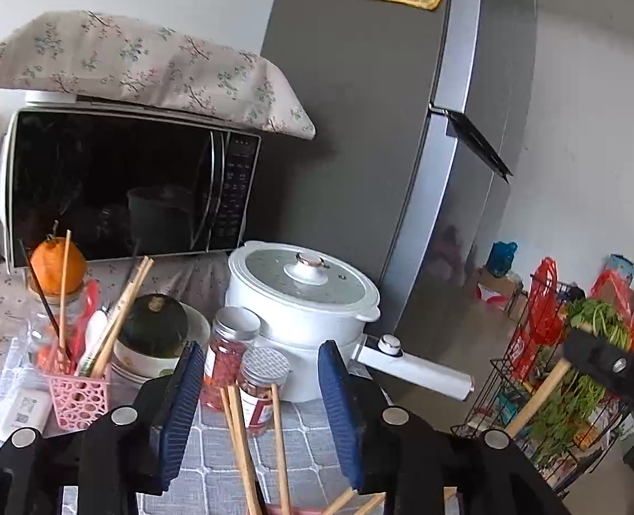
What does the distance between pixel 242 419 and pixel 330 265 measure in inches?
15.08

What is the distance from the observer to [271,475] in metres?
0.364

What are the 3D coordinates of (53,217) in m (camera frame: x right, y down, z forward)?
(-0.385, -0.063, 0.402)

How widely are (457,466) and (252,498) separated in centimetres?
22.7

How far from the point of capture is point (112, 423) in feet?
0.214

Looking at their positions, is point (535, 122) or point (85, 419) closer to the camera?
point (85, 419)

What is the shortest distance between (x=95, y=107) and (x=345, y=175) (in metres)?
0.513

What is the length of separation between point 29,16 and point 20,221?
568 mm

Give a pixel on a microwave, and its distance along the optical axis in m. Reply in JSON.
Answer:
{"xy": [130, 185], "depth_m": 0.485}

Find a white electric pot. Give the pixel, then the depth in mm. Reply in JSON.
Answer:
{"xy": [303, 308], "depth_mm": 428}

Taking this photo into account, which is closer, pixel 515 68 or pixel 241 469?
pixel 241 469

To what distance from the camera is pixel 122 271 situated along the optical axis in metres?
0.553

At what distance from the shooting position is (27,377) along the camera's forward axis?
1.091 ft

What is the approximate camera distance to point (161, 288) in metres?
0.641

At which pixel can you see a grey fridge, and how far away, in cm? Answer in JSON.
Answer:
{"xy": [376, 122], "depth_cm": 67.7}

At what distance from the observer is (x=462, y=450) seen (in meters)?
0.072

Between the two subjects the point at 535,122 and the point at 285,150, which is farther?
the point at 535,122

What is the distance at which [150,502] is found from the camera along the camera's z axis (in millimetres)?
268

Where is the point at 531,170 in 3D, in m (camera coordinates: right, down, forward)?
(1.735, -0.681, 2.311)

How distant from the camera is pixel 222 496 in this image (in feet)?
1.025
